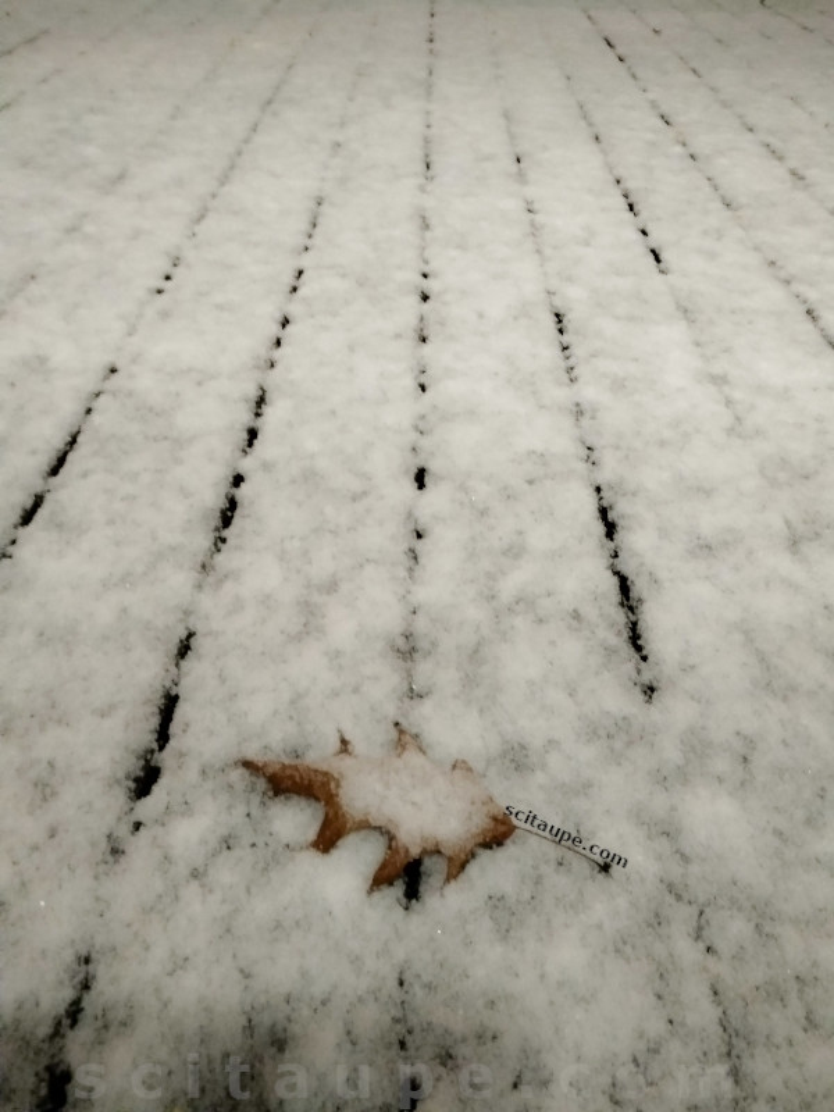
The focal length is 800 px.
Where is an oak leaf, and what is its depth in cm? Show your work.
Location: (396, 804)
Opposite edges: (241, 762), (510, 831)
Span in pixels = sqrt((510 - 241)^2 + (831 - 762)^2) = 278 px
Actual span: about 12.5 cm
Distance from the camera = focal length * actual span / span in pixels = 800 * 12.5 / 278 = 36.0 cm
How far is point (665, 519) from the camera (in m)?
0.476
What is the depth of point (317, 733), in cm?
38.0
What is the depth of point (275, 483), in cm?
48.5
